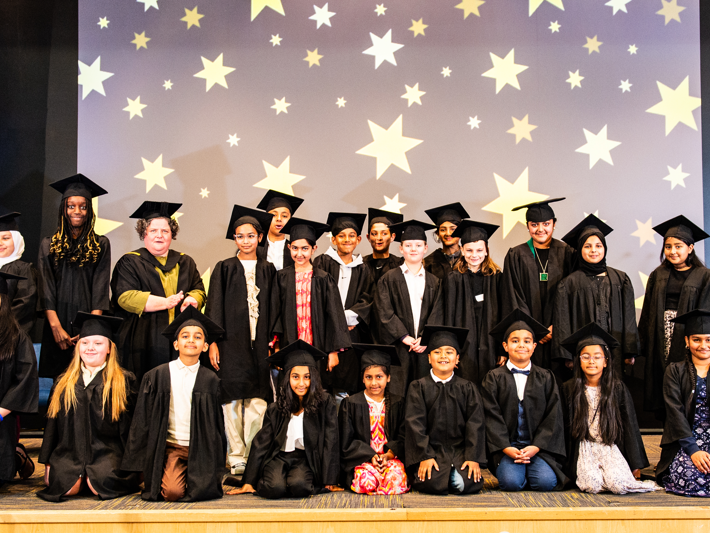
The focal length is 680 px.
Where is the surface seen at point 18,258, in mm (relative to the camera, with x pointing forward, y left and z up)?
(4820, 2334, 53)

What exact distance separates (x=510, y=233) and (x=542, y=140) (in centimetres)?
93

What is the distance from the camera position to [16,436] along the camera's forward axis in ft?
13.5

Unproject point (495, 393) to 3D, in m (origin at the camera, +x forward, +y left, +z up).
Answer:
(4.21, -0.87, -0.79)

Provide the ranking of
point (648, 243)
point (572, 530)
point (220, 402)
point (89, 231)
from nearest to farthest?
point (572, 530) → point (220, 402) → point (89, 231) → point (648, 243)

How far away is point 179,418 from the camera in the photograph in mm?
3977

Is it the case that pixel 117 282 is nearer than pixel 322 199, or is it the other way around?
pixel 117 282

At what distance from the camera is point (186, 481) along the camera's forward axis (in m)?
3.82

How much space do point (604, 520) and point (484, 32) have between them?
4556 millimetres

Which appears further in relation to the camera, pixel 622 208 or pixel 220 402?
pixel 622 208

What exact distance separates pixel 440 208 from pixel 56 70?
12.7 feet

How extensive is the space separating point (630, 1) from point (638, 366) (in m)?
3.37

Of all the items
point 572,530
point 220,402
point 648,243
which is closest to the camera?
point 572,530

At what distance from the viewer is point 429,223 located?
19.0ft

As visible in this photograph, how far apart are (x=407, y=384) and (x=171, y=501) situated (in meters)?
1.69

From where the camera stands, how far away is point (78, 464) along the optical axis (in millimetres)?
3858

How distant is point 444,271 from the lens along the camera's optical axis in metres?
5.17

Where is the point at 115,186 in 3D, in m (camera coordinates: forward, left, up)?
(6.19, 2.15, 0.72)

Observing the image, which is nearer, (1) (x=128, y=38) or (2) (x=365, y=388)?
(2) (x=365, y=388)

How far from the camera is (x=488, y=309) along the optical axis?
4796mm

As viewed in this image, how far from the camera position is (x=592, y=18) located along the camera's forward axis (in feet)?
20.6

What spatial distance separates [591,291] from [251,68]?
365 centimetres

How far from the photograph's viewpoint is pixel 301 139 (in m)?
6.27
